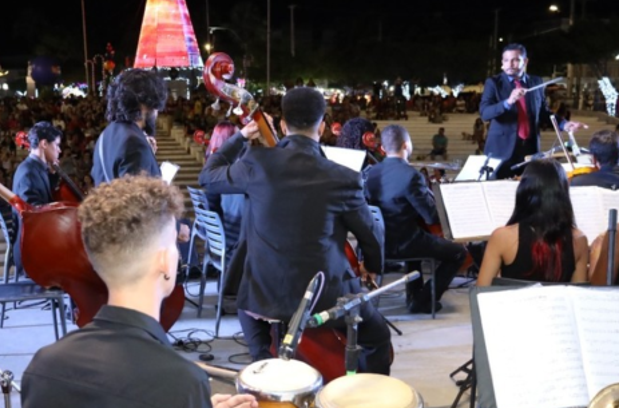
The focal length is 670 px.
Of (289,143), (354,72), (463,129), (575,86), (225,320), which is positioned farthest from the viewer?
(354,72)

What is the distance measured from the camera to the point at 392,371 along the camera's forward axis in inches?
199

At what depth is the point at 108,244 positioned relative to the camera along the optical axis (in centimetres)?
179

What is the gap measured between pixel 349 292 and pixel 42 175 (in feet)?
7.90

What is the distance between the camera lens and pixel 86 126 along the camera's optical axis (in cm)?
1620

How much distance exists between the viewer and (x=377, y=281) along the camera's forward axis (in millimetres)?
6232

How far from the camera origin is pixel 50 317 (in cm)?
628

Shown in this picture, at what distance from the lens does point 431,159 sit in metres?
17.2

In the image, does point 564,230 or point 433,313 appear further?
point 433,313

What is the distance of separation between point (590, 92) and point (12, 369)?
26.9 m

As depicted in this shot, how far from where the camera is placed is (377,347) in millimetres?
3866

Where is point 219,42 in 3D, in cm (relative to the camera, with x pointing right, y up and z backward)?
(-588, 1050, -4352)

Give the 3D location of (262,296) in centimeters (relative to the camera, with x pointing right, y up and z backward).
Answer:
(-26, -50, -359)

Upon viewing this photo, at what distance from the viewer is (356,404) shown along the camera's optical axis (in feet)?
7.53

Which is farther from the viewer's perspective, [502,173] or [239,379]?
[502,173]

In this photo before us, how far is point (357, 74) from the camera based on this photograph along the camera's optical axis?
1647 inches

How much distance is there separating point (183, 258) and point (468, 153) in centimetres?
1328

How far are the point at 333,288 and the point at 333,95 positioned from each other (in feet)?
113

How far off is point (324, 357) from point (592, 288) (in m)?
1.82

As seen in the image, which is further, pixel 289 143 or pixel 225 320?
pixel 225 320

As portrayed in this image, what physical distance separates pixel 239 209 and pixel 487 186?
6.99 ft

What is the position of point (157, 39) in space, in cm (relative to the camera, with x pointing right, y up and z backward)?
(-362, 388, -1569)

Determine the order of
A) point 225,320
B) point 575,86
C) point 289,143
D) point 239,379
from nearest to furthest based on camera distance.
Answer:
point 239,379
point 289,143
point 225,320
point 575,86
